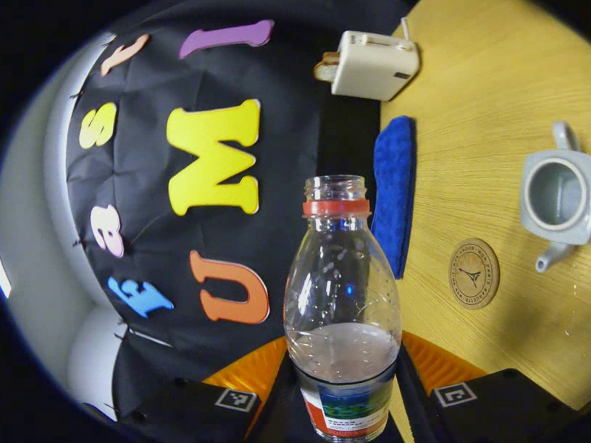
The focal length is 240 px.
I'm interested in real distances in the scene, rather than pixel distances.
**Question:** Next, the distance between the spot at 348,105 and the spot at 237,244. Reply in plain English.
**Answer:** Approximately 51.0 cm.

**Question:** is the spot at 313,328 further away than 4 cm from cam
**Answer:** Yes.

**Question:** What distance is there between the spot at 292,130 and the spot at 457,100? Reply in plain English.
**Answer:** About 37.9 cm, straight-line.

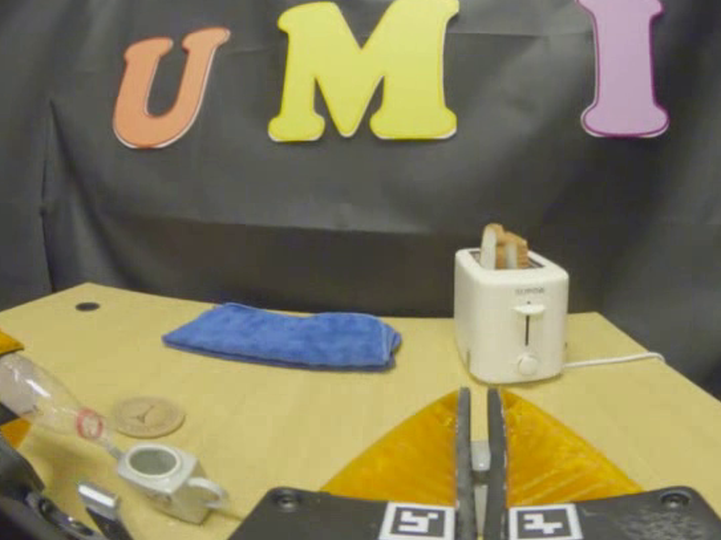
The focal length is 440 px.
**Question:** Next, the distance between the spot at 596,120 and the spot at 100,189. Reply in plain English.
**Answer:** Approximately 104.2 cm.

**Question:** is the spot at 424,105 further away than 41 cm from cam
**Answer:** Yes.

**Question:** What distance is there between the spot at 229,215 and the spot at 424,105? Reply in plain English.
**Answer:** About 43.6 cm, straight-line.

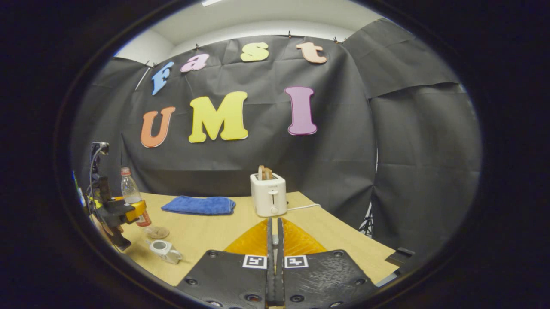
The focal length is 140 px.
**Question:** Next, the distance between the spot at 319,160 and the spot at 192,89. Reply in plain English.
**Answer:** Approximately 92.3 cm.

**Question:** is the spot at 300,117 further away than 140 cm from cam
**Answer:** No.

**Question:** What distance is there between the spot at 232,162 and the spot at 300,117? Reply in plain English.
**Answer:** About 44.2 cm, straight-line.

